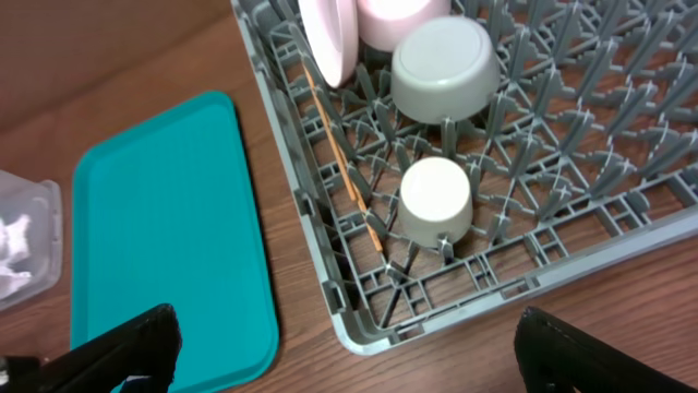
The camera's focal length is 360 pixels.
the white cup near (434,206)_width (centimeters)	5.8
